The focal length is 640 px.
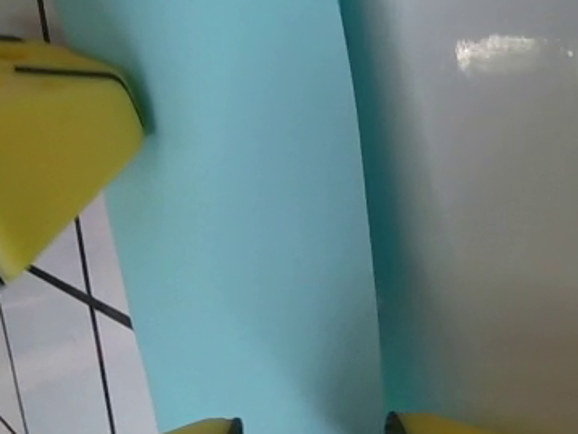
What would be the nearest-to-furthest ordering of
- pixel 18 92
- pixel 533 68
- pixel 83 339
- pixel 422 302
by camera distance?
pixel 533 68 < pixel 422 302 < pixel 18 92 < pixel 83 339

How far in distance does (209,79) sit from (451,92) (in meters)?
0.05

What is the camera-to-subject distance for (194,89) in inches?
4.96

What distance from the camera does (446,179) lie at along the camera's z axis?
3.44 inches

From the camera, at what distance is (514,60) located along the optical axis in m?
0.08

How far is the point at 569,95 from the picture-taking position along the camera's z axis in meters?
0.07

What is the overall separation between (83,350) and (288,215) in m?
0.13

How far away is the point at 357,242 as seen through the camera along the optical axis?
102 mm

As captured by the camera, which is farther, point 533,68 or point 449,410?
point 449,410

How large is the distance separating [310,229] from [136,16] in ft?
0.21

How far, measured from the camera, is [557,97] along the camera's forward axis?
7.3 centimetres

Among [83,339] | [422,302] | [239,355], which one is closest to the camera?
[422,302]

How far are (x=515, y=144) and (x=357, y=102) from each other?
0.087ft

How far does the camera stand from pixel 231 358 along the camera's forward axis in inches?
5.51

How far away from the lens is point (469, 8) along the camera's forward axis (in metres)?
0.08

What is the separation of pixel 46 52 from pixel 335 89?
77 mm

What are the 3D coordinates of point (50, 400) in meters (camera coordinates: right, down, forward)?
(-0.094, 0.073, 0.253)

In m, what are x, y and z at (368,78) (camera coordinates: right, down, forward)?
(0.012, -0.020, 0.093)

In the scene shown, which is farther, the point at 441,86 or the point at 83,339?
the point at 83,339

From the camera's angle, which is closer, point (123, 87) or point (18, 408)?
point (123, 87)

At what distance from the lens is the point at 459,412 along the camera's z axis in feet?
0.31

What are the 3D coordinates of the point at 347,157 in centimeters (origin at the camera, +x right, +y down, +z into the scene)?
(0.9, -0.9, 9.9)

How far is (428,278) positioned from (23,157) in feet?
0.24
